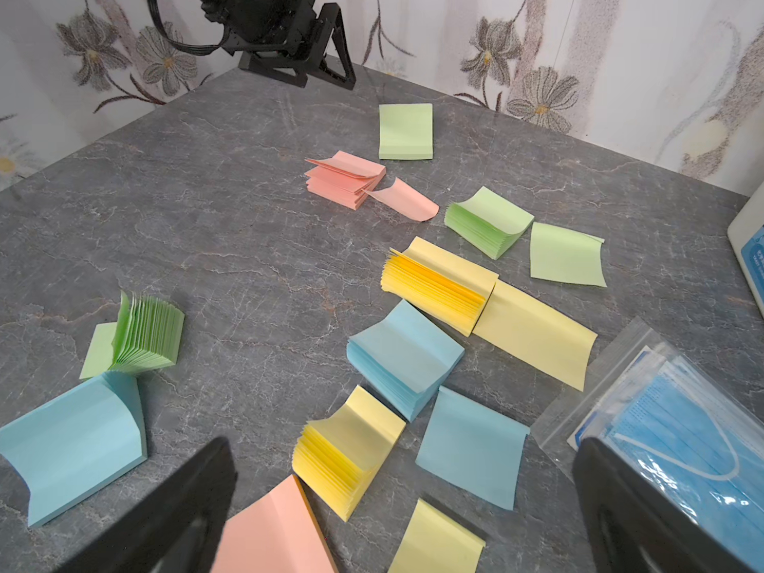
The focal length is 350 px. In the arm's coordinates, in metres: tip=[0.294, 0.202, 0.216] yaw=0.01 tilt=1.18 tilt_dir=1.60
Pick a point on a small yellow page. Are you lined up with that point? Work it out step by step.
Small yellow page: pixel (433, 546)
Where the gripper would land, going straight down: (414, 536)
Offset right in the image ≈ 0.014 m
Offset up in the image ≈ -0.006 m
Image right, in the arm's axes = (cos(yaw), sin(yaw)) = (cos(0.01), sin(0.01)) = (1.000, 0.010)
Image up, in the arm's axes = (-sin(yaw), cos(yaw)) = (-0.010, 1.000)
Move = offset right × image right + offset up × image up = 0.014 × (1.000, 0.010) + (-0.006) × (-0.010, 1.000) = (0.014, -0.006) m
Goal = tip + move = (0.294, 0.202) + (0.014, -0.006) = (0.308, 0.196) m
Distance to move = √(0.014² + (-0.006)²) = 0.015 m
Lined up (within 0.02 m)? 0.015 < 0.02, so yes
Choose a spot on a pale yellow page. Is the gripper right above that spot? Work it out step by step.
Pale yellow page: pixel (536, 331)
Where the gripper would land, going straight down: (414, 536)
Offset right in the image ≈ 0.123 m
Offset up in the image ≈ 0.153 m
Image right, in the arm's axes = (cos(yaw), sin(yaw)) = (cos(0.01), sin(0.01)) = (1.000, 0.010)
Image up, in the arm's axes = (-sin(yaw), cos(yaw)) = (-0.010, 1.000)
Move = offset right × image right + offset up × image up = 0.123 × (1.000, 0.010) + 0.153 × (-0.010, 1.000) = (0.121, 0.154) m
Goal = tip + move = (0.294, 0.202) + (0.121, 0.154) = (0.415, 0.356) m
Distance to move = √(0.121² + 0.154²) = 0.196 m
Lined up (within 0.02 m)? 0.196 ≥ 0.02, so no
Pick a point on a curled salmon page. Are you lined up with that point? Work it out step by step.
Curled salmon page: pixel (405, 199)
Where the gripper would land, going straight down: (414, 536)
Offset right in the image ≈ -0.008 m
Offset up in the image ≈ 0.336 m
Image right, in the arm's axes = (cos(yaw), sin(yaw)) = (cos(0.01), sin(0.01)) = (1.000, 0.010)
Image up, in the arm's axes = (-sin(yaw), cos(yaw)) = (-0.010, 1.000)
Move = offset right × image right + offset up × image up = -0.008 × (1.000, 0.010) + 0.336 × (-0.010, 1.000) = (-0.011, 0.336) m
Goal = tip + move = (0.294, 0.202) + (-0.011, 0.336) = (0.283, 0.538) m
Distance to move = √((-0.011)² + 0.336²) = 0.336 m
Lined up (within 0.02 m)? 0.336 ≥ 0.02, so no
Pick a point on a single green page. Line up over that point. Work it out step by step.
Single green page: pixel (566, 255)
Where the gripper would land, going straight down: (414, 536)
Offset right in the image ≈ 0.179 m
Offset up in the image ≈ 0.245 m
Image right, in the arm's axes = (cos(yaw), sin(yaw)) = (cos(0.01), sin(0.01)) = (1.000, 0.010)
Image up, in the arm's axes = (-sin(yaw), cos(yaw)) = (-0.010, 1.000)
Move = offset right × image right + offset up × image up = 0.179 × (1.000, 0.010) + 0.245 × (-0.010, 1.000) = (0.177, 0.247) m
Goal = tip + move = (0.294, 0.202) + (0.177, 0.247) = (0.471, 0.449) m
Distance to move = √(0.177² + 0.247²) = 0.304 m
Lined up before moving (within 0.02 m)? 0.304 ≥ 0.02, so no
